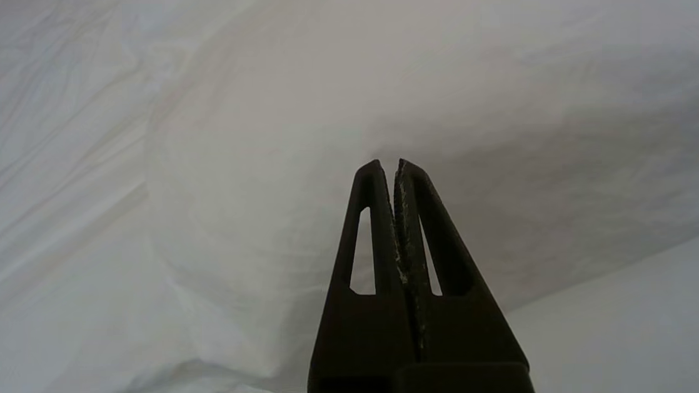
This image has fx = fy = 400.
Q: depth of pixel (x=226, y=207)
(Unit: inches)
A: 9.0 inches
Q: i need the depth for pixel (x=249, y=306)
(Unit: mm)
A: 229 millimeters
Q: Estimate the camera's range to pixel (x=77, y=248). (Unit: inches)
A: 13.8 inches
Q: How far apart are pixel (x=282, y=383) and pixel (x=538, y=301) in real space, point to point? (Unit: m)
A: 0.163 meters
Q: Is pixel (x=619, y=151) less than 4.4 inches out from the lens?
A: no
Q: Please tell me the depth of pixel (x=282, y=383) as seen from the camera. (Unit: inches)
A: 9.7 inches
